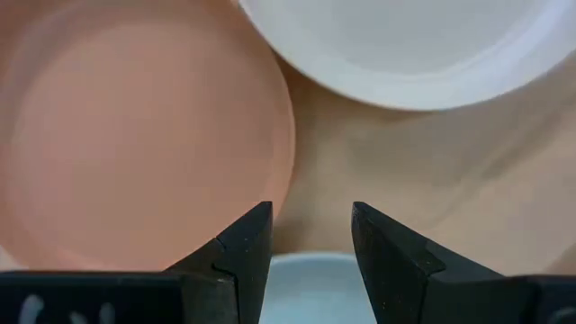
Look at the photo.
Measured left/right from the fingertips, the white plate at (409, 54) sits 0.058 metres to the right.
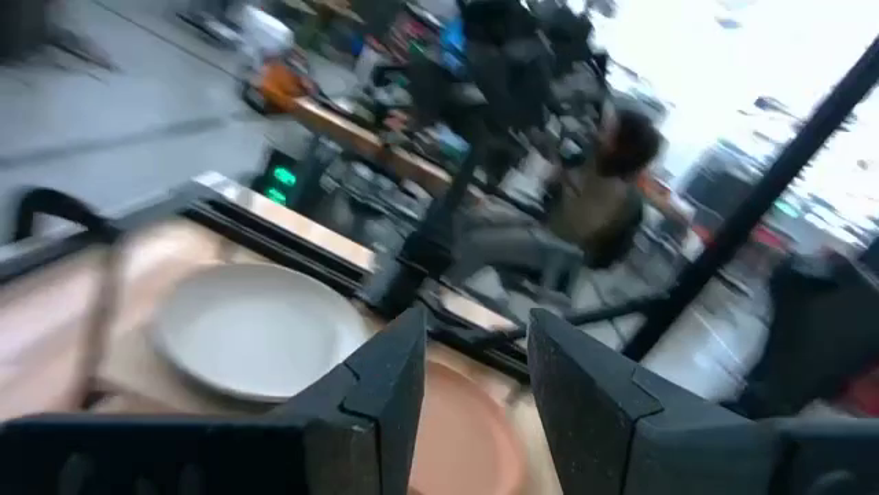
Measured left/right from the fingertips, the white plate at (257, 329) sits 0.195 metres to the left.
